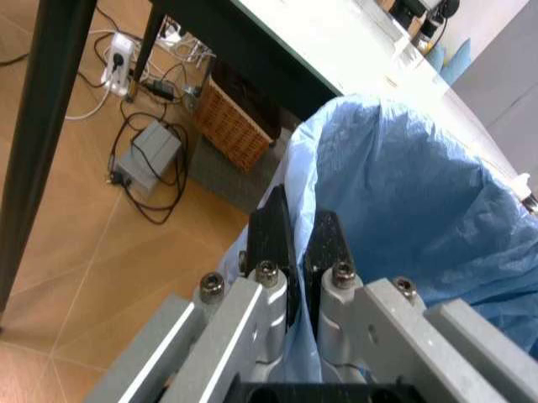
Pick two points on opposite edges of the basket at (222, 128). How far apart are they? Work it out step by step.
True span ≈ 17.2 cm
Edge pixels: (210, 140), (242, 109)
Span in the image = √((242 − 210)² + (140 − 109)²) = 45 px
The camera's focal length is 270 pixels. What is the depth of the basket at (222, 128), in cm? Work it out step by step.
Distance from the camera = focal length × true span / span in the image = 270 × 17.2 / 45 = 103.2 cm
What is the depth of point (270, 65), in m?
0.25
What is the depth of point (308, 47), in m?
0.26
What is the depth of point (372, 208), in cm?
20.0
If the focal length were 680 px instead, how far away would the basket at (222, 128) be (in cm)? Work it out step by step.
Distance from the camera = focal length × true span / span in the image = 680 × 17.2 / 45 = 259.9 cm
